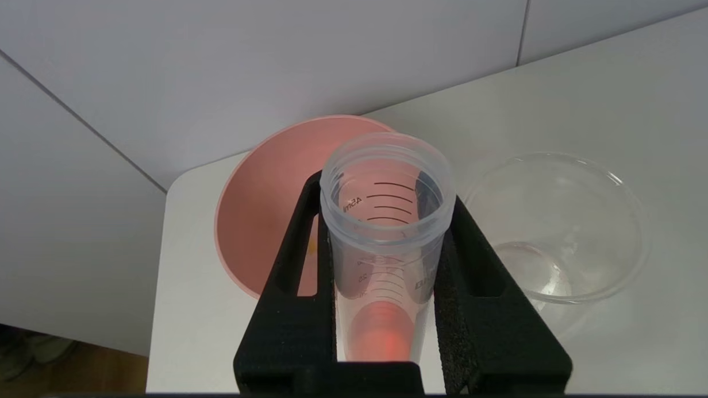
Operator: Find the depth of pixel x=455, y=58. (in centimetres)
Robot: 35.2
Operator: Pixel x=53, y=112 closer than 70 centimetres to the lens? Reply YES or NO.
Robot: YES
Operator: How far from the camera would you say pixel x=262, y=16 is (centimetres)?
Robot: 27.8
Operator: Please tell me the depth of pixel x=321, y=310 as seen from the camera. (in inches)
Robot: 2.9
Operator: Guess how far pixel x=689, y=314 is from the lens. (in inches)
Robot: 9.3
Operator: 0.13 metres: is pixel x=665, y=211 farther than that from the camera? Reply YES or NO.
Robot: YES
